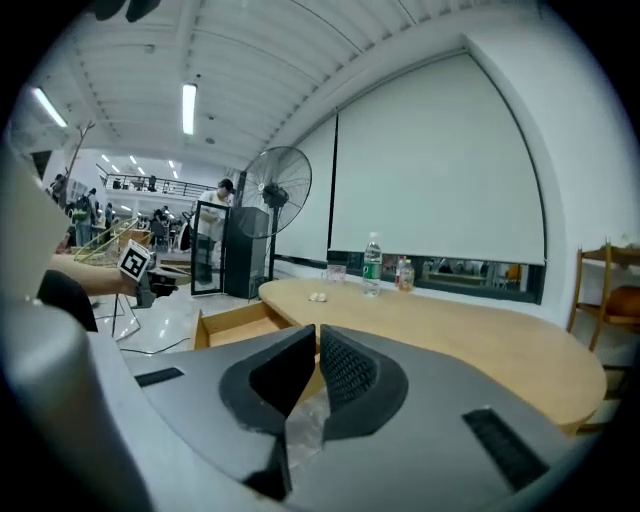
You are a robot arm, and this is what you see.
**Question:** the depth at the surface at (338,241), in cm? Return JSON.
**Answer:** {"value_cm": 152.4}

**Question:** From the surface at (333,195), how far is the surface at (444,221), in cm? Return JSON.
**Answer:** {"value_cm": 112.2}

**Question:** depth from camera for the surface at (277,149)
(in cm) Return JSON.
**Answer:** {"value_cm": 105.2}

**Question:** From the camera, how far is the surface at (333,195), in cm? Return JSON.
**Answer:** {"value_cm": 160.6}

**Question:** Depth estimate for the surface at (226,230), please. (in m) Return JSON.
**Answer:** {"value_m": 1.586}

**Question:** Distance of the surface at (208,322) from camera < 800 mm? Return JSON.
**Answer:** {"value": true}

